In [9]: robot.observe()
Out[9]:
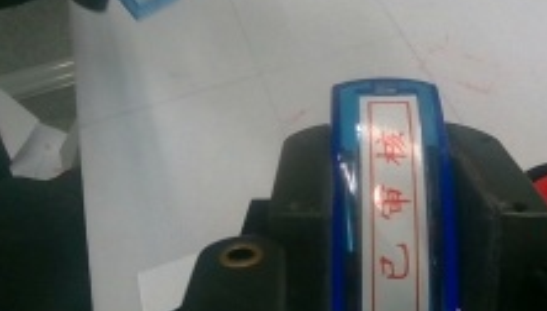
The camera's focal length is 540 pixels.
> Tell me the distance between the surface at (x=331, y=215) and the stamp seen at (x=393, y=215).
0.011 meters
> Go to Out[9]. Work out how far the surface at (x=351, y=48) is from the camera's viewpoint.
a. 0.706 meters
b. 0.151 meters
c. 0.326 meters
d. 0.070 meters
c
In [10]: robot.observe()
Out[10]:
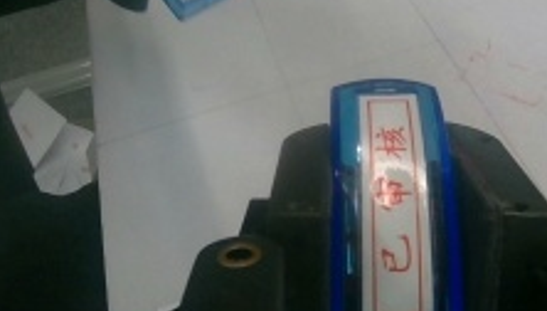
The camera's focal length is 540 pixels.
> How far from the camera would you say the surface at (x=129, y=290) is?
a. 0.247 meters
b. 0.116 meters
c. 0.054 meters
a
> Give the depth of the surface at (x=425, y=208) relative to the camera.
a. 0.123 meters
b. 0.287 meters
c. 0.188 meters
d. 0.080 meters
d
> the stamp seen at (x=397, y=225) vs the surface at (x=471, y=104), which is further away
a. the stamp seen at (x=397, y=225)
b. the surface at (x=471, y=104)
b
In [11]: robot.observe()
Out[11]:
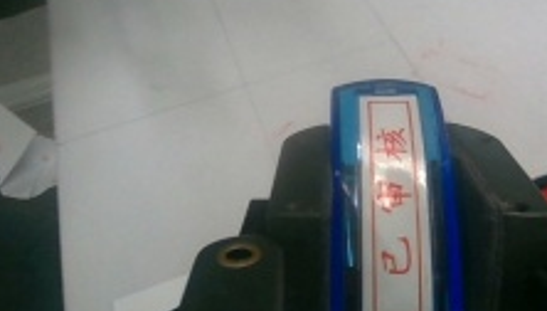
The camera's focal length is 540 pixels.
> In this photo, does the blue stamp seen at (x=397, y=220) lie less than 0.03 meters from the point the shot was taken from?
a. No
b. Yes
a
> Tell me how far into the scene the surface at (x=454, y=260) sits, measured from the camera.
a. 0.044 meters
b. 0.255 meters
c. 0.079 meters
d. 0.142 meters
c
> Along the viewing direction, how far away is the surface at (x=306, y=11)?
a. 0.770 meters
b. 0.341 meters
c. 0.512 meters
b
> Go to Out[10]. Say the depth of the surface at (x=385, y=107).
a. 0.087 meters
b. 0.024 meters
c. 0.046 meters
a
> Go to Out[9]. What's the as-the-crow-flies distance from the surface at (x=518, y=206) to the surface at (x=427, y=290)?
0.019 meters
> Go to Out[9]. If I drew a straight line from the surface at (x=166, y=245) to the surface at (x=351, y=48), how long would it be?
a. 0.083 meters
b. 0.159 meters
b
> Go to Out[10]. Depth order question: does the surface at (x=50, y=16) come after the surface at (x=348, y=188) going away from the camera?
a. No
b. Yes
b
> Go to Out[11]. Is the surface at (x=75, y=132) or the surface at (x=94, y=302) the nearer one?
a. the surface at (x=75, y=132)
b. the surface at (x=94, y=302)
b
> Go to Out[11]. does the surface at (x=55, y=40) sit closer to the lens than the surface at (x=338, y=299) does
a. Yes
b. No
b
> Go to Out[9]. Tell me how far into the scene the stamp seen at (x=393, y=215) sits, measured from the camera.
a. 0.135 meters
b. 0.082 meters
b
